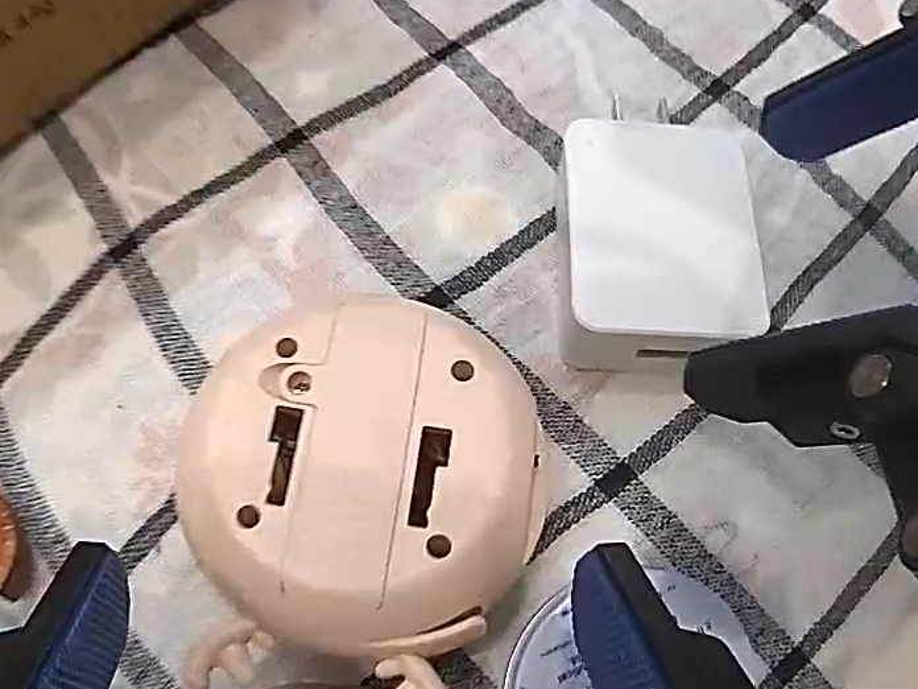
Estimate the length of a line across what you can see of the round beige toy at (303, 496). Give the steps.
Actual span ~ 6.5 cm
Endpoints: (179, 465), (531, 553)
Span in pixels = sqrt((531 - 179)**2 + (553 - 465)**2) = 363 px
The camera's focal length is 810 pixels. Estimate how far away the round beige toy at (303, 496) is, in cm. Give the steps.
Depth = focal length * actual span / span in pixels = 810 * 6.5 / 363 = 14.5 cm
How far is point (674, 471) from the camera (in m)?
0.167
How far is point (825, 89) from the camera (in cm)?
13.8
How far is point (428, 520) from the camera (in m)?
0.135
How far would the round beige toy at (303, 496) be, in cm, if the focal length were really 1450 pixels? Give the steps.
Depth = focal length * actual span / span in pixels = 1450 * 6.5 / 363 = 26.0 cm
